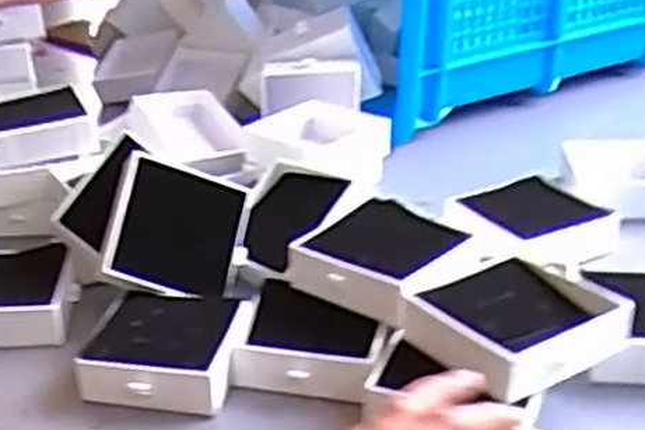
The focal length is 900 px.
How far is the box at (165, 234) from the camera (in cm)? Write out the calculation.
Edge pixels: (189, 168), (159, 294)
Real size ≈ 9.0 cm
Size in the image = √((189 - 159)² + (294 - 168)²) = 130 px
Distance = focal length × real size / size in the image = 900 × 9.0 / 130 = 62.3 cm
